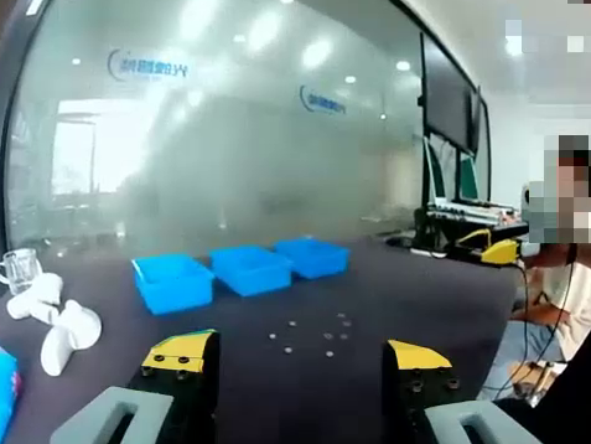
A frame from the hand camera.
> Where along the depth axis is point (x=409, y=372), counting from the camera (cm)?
7.6 cm.
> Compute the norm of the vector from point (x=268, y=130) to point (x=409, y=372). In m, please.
0.817 m.
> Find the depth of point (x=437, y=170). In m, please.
0.972 m.
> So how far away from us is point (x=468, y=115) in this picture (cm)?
101.8 cm.
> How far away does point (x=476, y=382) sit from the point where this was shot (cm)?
19.4 cm.
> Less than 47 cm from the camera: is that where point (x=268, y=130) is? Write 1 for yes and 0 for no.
0
